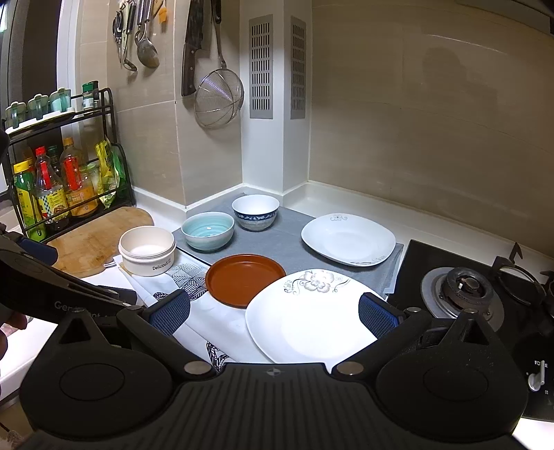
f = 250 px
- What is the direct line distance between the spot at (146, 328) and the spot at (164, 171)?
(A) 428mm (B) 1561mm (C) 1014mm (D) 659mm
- (D)
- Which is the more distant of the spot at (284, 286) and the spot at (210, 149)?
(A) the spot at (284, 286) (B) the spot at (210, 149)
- (B)
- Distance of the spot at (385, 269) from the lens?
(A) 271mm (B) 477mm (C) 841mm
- (B)
